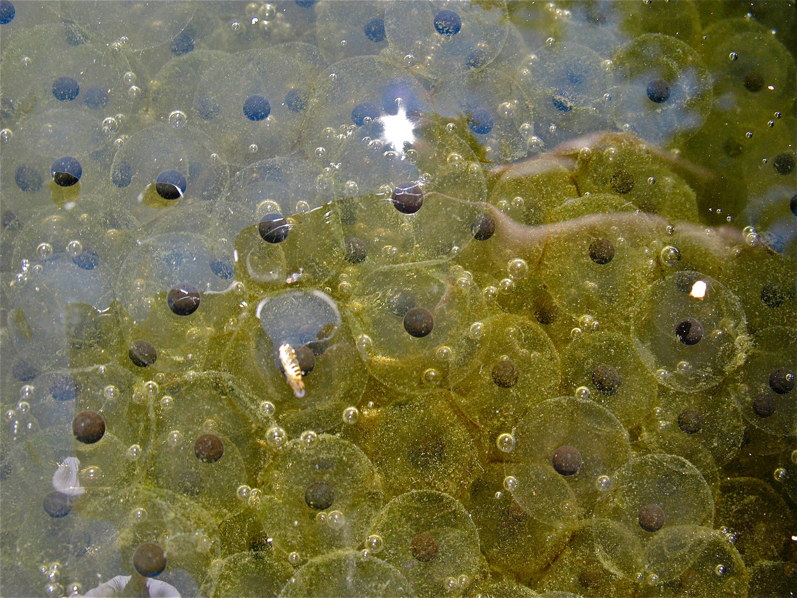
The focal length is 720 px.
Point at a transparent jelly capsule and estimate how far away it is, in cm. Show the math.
Position in the image: (634, 176)
Endpoints: (574, 148), (697, 206)
Size in pixels = √((697 - 574)² + (206 - 148)²) = 136 px
True size ≈ 1.0 cm
Depth = focal length · true size / size in pixels = 720 · 1.0 / 136 = 5.3 cm
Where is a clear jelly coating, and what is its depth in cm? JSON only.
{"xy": [688, 331], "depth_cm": 5.1}
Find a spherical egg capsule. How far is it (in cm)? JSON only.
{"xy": [423, 325], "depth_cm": 4.8}
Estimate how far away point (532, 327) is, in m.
0.05
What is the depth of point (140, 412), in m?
0.05
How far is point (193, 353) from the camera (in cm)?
5.0
